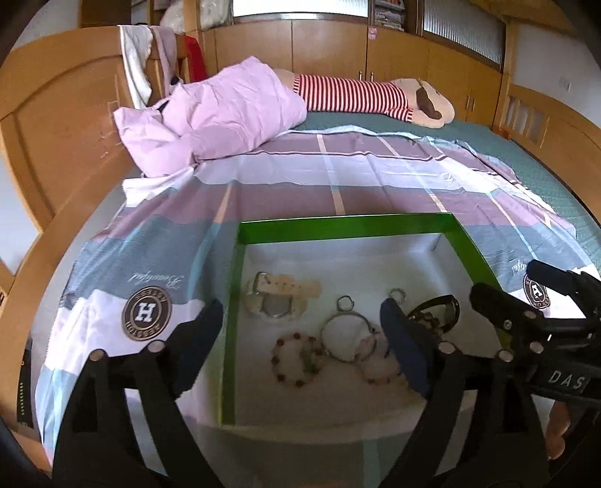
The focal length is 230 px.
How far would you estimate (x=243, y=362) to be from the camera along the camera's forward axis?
0.20 m

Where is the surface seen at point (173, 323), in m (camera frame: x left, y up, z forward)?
(0.149, -0.099, 0.229)

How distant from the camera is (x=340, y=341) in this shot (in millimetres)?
218

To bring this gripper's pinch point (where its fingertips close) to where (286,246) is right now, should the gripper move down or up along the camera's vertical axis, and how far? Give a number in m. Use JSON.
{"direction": "up", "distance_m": 0.026}

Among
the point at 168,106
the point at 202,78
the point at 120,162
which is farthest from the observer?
the point at 202,78

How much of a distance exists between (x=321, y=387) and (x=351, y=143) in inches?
22.62

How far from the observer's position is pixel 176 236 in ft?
1.08

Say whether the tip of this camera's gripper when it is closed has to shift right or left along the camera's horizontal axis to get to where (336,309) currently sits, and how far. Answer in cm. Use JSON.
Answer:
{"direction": "right", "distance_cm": 4.0}

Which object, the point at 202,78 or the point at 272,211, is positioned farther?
the point at 202,78

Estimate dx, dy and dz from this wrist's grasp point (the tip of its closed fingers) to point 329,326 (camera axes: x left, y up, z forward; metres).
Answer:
(-0.031, -0.057, 0.101)

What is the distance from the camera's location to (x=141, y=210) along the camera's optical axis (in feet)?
1.10

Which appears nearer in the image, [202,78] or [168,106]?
[168,106]

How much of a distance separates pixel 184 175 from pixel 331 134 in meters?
0.43

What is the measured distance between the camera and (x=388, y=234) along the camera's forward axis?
27.3 centimetres

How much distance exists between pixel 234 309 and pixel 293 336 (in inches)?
2.76

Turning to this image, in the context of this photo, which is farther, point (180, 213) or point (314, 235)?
point (180, 213)

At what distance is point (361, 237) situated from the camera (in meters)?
0.27

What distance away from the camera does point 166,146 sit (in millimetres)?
398

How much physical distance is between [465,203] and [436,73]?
1.09 m

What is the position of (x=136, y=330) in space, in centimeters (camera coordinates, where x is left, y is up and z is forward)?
(20.2, -11.2, 21.5)

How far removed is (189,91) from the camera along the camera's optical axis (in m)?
0.46

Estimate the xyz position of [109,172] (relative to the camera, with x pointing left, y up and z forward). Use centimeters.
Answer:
(45.4, 15.7, 39.2)

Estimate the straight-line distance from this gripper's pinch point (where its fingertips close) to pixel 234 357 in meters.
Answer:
0.09

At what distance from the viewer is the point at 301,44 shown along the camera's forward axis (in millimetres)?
825

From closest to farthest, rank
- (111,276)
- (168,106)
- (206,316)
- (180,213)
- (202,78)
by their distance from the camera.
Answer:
(206,316)
(111,276)
(180,213)
(168,106)
(202,78)

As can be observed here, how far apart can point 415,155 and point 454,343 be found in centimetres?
51.4

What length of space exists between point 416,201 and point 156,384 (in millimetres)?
450
